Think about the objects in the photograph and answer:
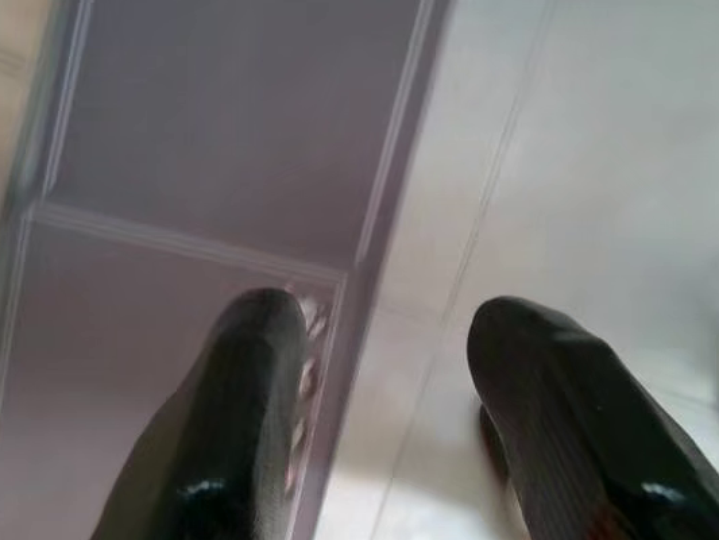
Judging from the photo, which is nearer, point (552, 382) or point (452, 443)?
point (552, 382)

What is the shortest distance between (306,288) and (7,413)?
0.405 meters

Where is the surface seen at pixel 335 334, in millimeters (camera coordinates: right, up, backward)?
(-27, -72, -617)

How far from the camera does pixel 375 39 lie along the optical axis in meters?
0.627

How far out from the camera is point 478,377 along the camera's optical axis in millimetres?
99

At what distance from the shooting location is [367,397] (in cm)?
62.0

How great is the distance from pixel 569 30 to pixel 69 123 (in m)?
0.595

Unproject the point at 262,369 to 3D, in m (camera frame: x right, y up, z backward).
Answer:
(-0.012, -0.013, -0.069)

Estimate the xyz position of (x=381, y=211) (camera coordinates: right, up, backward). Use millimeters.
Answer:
(25, 67, -618)

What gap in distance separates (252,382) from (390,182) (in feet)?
1.859

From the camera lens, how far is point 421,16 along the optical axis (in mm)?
622

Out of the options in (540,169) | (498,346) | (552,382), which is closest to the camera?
(552,382)

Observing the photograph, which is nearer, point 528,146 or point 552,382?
point 552,382

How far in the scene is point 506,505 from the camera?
2.006 ft

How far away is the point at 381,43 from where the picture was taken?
62.6cm

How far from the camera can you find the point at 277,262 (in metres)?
0.623

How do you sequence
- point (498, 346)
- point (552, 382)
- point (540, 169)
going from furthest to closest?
point (540, 169), point (498, 346), point (552, 382)

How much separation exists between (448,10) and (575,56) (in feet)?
0.493

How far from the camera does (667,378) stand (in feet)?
1.955

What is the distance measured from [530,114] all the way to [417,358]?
0.301 metres

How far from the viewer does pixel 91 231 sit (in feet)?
2.125

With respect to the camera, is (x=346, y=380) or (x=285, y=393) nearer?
(x=285, y=393)

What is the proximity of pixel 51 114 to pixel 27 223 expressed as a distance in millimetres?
137
